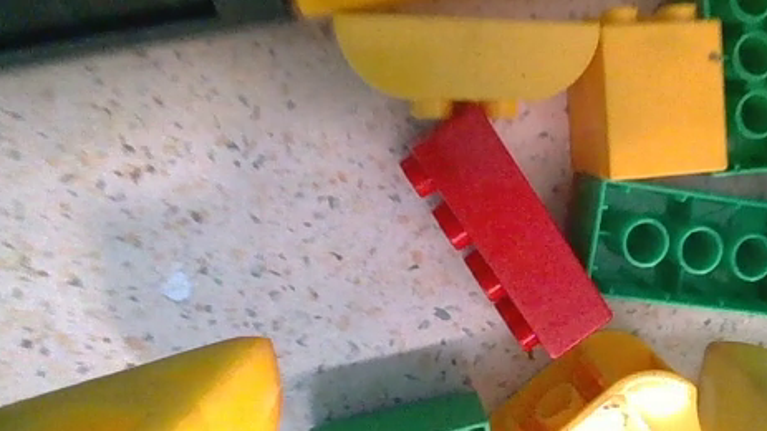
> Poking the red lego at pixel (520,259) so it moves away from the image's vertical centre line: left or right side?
Left
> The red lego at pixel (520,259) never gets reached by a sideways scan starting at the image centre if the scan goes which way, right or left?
Left
